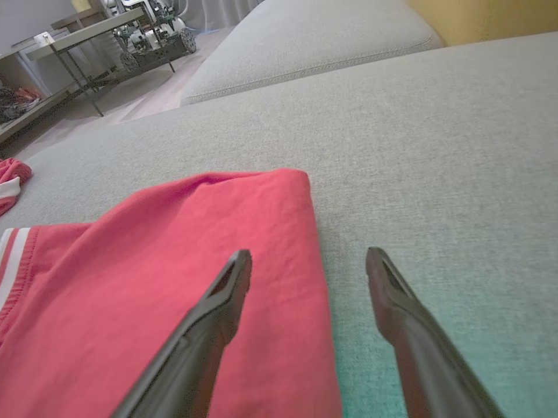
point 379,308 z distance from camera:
83mm
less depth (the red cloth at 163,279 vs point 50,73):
The red cloth at 163,279
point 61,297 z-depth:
155mm
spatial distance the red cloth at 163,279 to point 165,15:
3270mm
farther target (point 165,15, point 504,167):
Point 165,15
